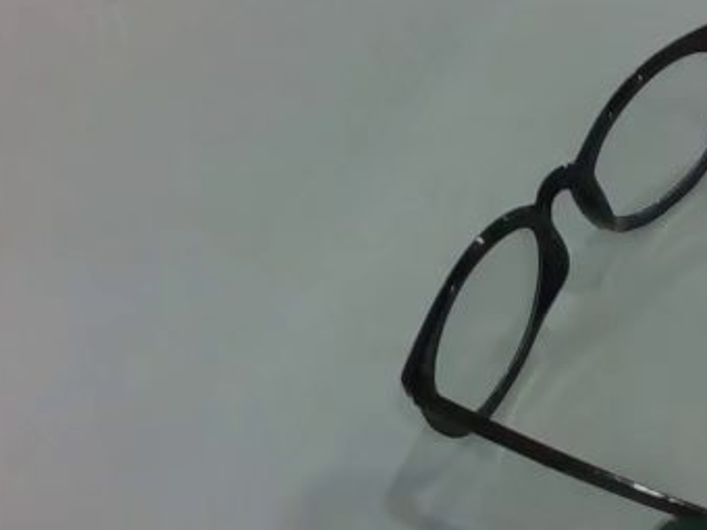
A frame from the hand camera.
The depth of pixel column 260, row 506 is 0.35 m.
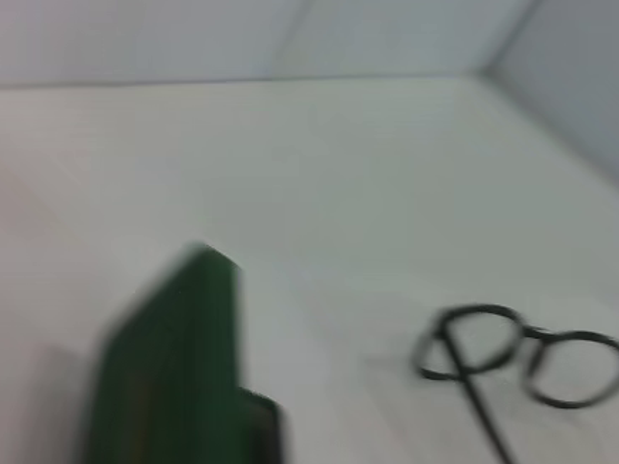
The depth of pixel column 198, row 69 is 0.56 m.
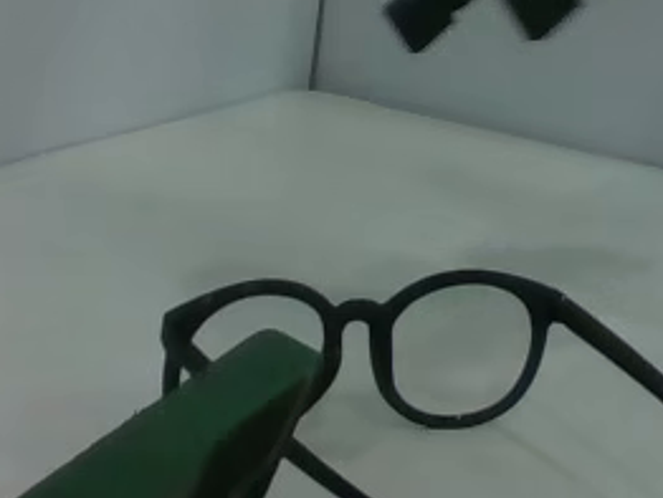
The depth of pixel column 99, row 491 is 0.28 m.
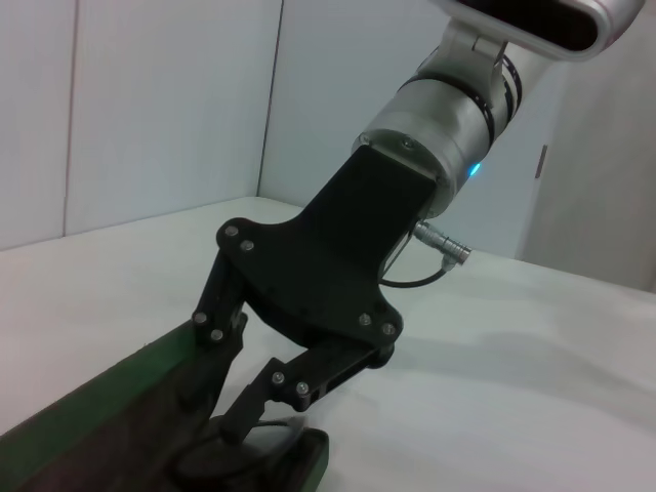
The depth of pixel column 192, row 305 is 0.50 m.
